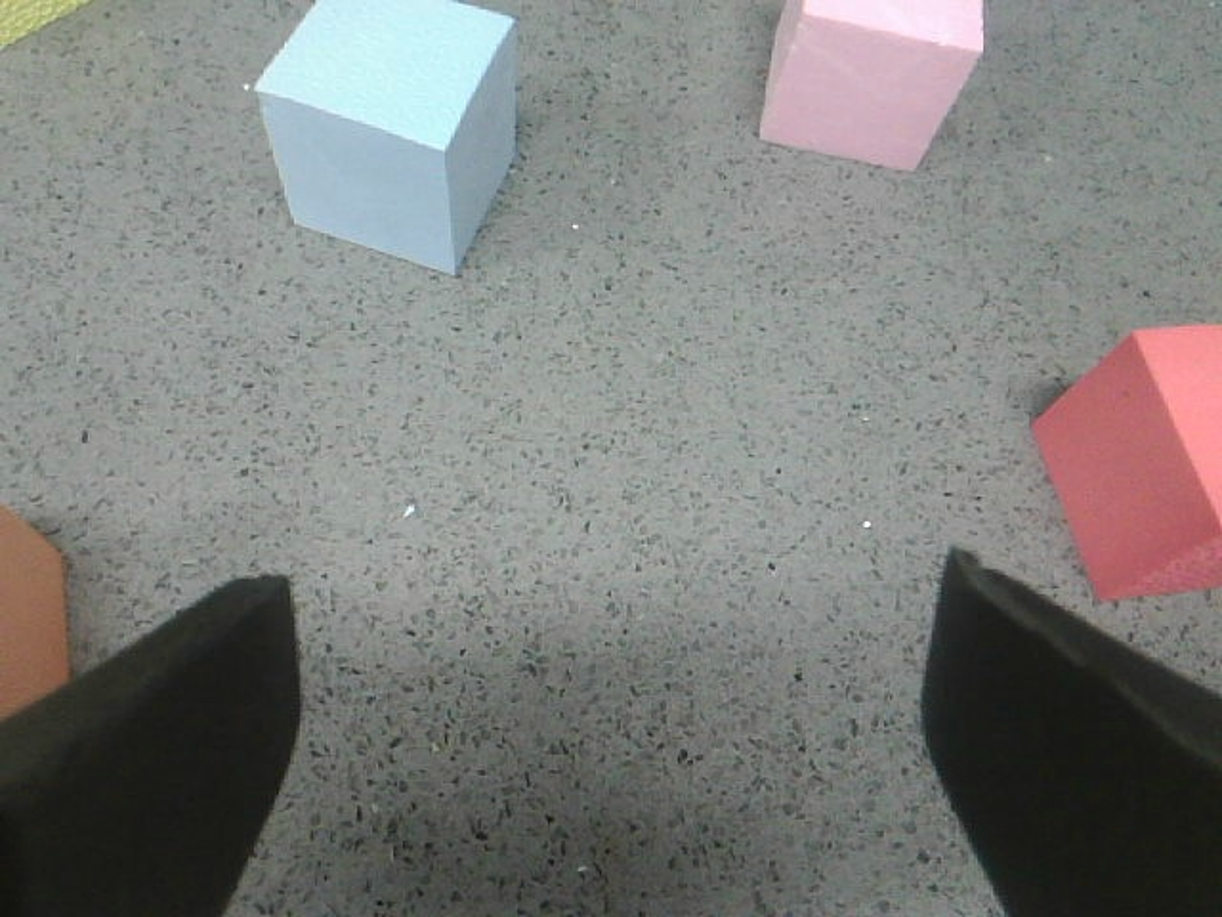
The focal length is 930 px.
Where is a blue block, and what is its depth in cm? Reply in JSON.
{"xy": [388, 100], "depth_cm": 27.7}
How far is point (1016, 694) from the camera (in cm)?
8.8
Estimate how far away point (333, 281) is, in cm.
31.7
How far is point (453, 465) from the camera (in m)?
0.290
